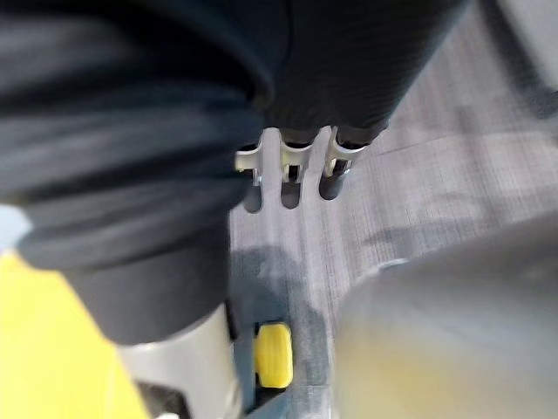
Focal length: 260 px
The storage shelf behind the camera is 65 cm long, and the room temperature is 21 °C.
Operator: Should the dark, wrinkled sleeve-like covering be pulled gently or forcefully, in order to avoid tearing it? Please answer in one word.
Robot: Gently
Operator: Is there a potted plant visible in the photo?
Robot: No, there is not.
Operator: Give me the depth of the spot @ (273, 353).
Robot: 527 millimeters
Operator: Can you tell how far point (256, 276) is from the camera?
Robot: 644 millimeters
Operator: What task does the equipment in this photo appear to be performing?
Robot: Working close to a surface; exact task unclear
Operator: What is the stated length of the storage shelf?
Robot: 65 cm
